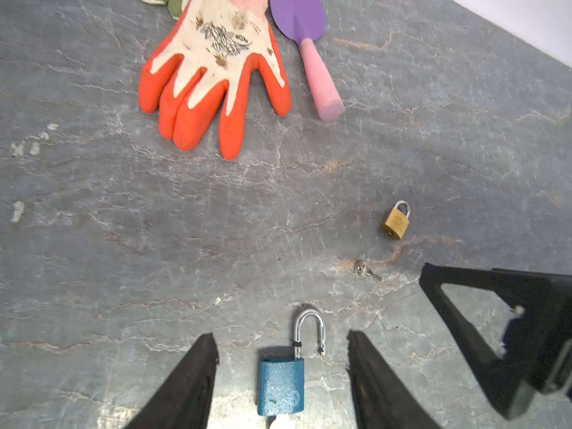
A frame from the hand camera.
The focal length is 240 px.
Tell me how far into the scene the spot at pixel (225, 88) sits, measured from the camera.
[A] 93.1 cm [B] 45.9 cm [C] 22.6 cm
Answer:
[C]
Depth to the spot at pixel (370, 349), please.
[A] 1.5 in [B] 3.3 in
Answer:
[B]
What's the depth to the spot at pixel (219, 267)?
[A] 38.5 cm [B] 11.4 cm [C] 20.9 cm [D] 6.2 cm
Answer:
[C]
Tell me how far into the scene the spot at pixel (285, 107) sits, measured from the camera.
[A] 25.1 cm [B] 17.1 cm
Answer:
[A]
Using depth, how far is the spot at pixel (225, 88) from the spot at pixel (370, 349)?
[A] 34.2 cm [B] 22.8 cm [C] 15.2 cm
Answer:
[B]
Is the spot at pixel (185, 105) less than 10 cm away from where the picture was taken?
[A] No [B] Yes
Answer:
[A]
